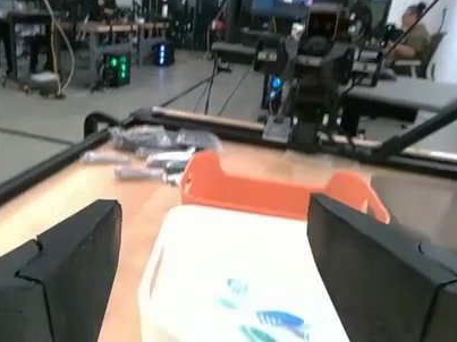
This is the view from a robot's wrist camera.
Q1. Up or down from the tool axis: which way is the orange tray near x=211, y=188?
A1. Down

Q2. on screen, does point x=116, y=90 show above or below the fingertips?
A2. Above

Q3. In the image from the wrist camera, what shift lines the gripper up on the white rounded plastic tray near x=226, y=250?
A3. Right: 0.032 m, down: 0.155 m

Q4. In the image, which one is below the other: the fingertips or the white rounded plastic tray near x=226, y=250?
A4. The white rounded plastic tray near x=226, y=250

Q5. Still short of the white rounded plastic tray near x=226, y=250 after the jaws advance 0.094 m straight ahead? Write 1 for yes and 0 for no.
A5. 1

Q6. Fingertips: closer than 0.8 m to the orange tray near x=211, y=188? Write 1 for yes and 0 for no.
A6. 1

